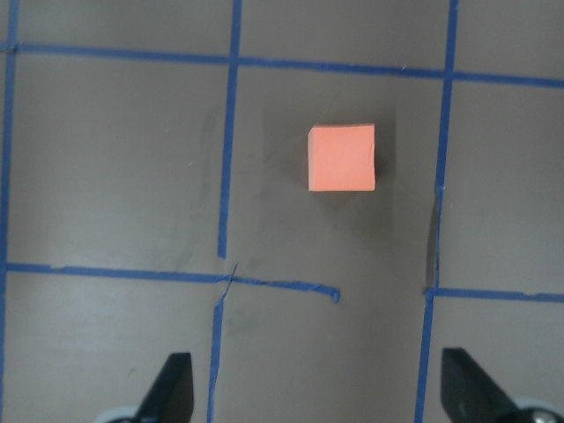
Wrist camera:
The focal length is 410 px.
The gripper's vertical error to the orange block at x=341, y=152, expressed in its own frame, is 9 cm up.
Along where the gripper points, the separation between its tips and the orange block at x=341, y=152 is 24 cm.
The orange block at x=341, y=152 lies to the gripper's right.
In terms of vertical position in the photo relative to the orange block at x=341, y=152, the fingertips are further down.
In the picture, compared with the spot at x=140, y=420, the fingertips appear higher.
